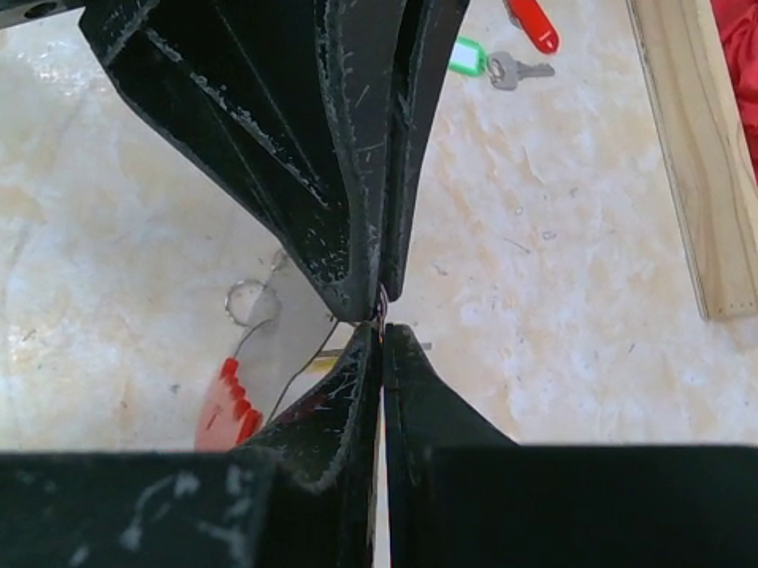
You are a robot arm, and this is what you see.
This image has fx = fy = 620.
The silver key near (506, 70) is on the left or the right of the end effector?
Right
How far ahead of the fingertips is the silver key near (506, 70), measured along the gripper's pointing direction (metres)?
About 0.259 m
